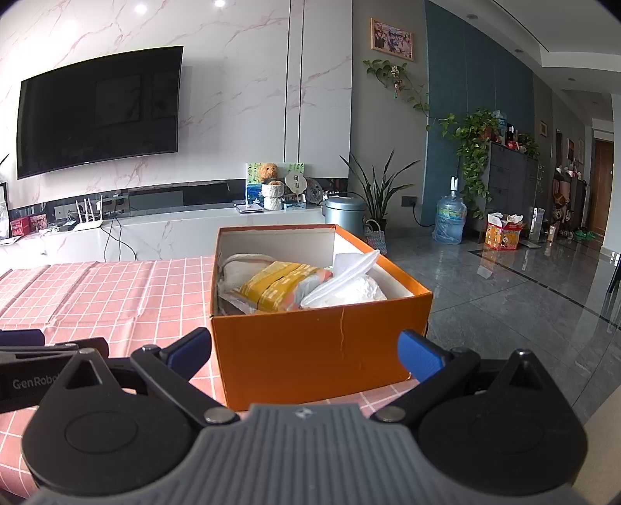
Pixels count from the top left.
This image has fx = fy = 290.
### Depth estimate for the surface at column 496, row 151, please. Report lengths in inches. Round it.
~83 in

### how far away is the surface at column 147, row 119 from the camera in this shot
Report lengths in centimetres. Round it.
~138 cm

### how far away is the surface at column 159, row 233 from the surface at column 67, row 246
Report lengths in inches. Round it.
~25 in

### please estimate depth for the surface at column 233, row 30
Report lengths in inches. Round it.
~56 in

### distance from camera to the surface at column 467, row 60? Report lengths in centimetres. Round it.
~203 cm

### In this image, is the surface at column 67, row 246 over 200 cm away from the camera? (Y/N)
N

